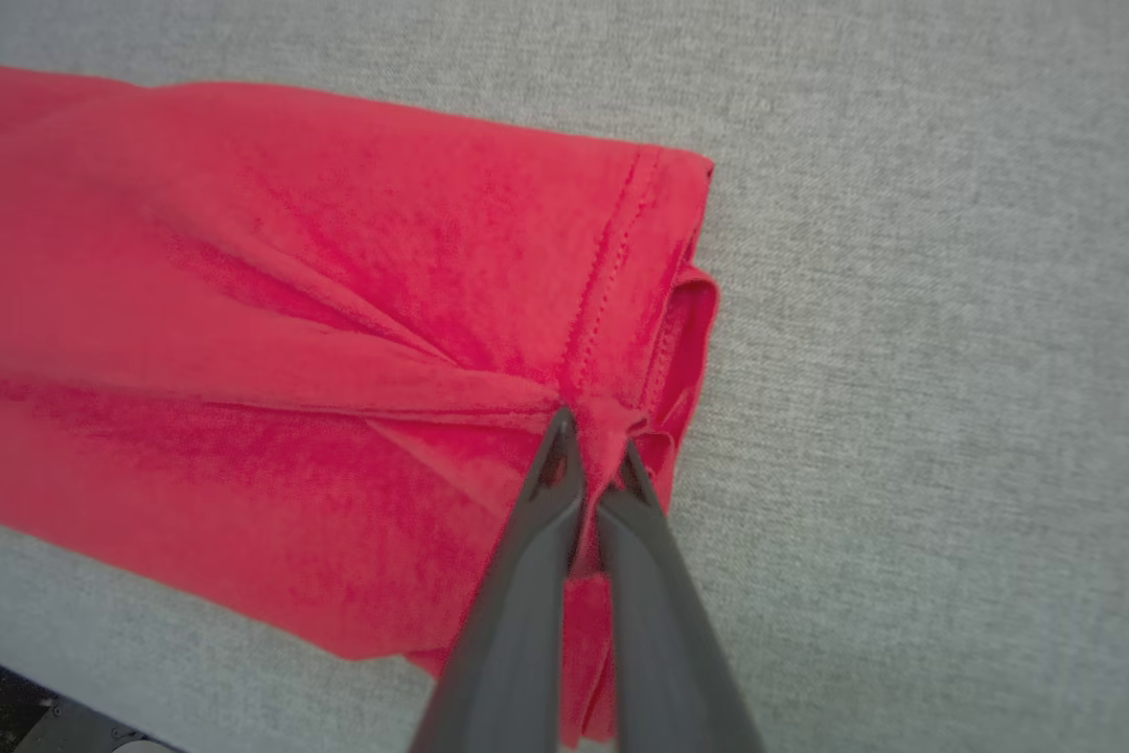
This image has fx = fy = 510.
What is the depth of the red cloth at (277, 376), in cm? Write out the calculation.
Actual size ≈ 13.0 cm
Opposite edges: (240, 612), (323, 94)
Size in the image = √((323 - 240)² + (612 - 94)²) = 525 px
Depth = focal length · actual size / size in the image = 510 · 13.0 / 525 = 12.6 cm
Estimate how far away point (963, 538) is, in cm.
10.6
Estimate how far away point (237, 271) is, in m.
0.123
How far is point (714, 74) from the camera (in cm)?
12.6
